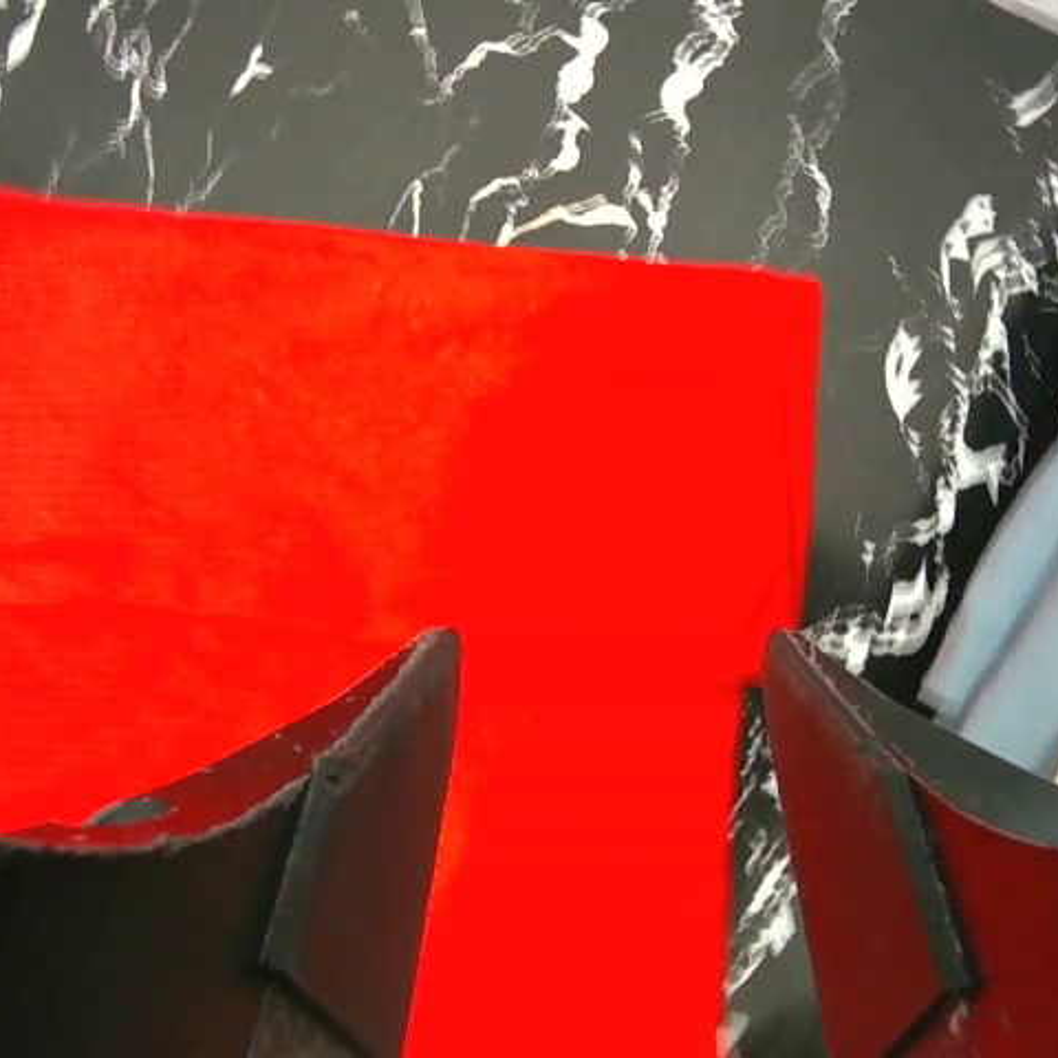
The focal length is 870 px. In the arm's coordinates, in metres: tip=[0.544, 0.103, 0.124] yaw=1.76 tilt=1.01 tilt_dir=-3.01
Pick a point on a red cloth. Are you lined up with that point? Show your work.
Red cloth: at (221, 457)
Spot straight below the gripper: (581, 654)
Error right in the picture ≈ -0.105 m
Error up in the picture ≈ 0.059 m
Picture right, in the arm's axes = (cos(yaw), sin(yaw)) = (cos(1.76), sin(1.76)) = (-0.188, 0.982)
Picture up, in the arm's axes = (-sin(yaw), cos(yaw)) = (-0.982, -0.188)
Move = error right × picture right + error up × picture up = -0.105 × (-0.188, 0.982) + 0.059 × (-0.982, -0.188) = (-0.038, -0.114) m
Goal = tip + move = (0.544, 0.103) + (-0.038, -0.114) = (0.506, -0.011) m
Length of the move = √((-0.038)² + (-0.114)²) = 0.120 m
Lined up (within 0.02 m)? 0.120 ≥ 0.02, so no
